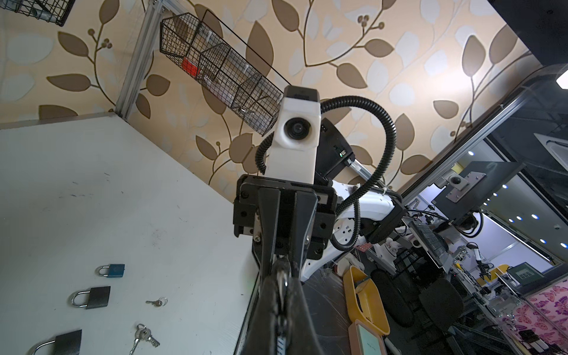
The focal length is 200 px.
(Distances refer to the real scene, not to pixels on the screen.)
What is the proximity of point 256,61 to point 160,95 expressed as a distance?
1.300ft

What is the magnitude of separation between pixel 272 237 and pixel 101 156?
67.6 centimetres

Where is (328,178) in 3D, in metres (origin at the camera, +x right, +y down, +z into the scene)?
(0.063, 0.001, 0.279)

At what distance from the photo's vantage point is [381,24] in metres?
0.580

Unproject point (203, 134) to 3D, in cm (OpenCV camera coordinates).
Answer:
(-31.5, -15.8, 77.8)

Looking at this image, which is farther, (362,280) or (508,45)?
(362,280)

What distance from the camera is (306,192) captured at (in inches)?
6.57

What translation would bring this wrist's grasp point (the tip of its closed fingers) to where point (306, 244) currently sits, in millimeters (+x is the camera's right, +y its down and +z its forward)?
(18, -4, 54)

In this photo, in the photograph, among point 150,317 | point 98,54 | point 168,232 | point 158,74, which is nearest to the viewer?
point 150,317

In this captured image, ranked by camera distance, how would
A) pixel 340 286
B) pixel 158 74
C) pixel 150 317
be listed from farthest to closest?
pixel 340 286, pixel 158 74, pixel 150 317

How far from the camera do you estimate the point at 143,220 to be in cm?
51.3

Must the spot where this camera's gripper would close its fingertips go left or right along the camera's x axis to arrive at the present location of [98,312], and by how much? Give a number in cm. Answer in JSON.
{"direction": "left", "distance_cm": 32.8}

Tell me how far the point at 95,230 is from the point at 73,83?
0.428 metres

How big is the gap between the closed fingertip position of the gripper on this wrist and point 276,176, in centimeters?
10.0

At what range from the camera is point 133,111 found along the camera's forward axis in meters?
0.782

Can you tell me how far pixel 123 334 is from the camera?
1.150ft

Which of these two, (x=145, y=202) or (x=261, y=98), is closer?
(x=145, y=202)

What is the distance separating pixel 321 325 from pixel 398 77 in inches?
30.51

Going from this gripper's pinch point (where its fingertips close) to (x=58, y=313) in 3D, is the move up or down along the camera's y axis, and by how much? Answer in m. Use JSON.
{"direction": "down", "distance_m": 0.157}

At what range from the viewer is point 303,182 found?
18.0 cm

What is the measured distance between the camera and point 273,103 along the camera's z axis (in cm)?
66.5

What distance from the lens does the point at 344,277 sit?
0.870 m

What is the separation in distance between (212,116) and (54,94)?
0.414 metres

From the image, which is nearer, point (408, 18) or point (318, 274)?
point (408, 18)

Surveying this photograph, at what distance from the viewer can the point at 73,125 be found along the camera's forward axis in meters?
0.579

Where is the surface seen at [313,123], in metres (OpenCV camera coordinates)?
(0.024, -0.040, 0.159)

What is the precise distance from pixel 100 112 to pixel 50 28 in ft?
0.924
